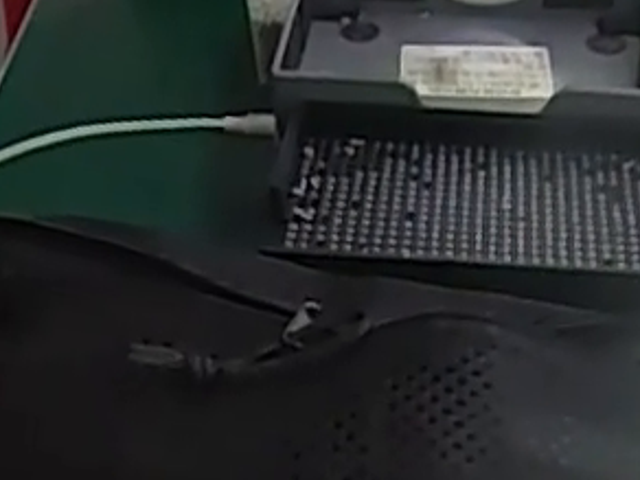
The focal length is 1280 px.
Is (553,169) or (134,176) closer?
(553,169)

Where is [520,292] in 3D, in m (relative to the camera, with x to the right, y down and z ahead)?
(0.058, 0.015, 0.370)

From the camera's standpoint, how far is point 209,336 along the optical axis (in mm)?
324

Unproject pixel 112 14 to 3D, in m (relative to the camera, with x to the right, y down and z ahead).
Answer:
(-0.119, -0.130, 0.761)

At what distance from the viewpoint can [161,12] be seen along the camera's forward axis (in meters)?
0.714

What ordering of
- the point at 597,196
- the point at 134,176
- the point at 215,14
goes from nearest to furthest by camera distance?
1. the point at 597,196
2. the point at 134,176
3. the point at 215,14

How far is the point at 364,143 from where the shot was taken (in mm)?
456

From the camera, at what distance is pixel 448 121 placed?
452 millimetres

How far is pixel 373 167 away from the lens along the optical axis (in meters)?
0.450

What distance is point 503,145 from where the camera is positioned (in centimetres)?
44.9

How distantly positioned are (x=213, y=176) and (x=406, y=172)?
98 mm

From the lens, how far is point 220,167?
514 mm

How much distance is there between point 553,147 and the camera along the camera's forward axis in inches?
17.59

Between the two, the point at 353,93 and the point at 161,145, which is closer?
the point at 353,93

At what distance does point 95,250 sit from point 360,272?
0.258 feet

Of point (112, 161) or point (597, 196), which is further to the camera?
point (112, 161)

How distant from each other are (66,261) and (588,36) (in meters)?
0.259

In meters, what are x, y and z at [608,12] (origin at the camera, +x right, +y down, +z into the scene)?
(0.119, -0.094, 0.528)

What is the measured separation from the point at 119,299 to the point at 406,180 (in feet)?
0.448

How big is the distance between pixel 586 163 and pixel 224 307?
16.7 centimetres

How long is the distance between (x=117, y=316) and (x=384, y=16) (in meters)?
0.238

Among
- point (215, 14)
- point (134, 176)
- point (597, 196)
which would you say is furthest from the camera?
point (215, 14)

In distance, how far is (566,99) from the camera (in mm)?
452
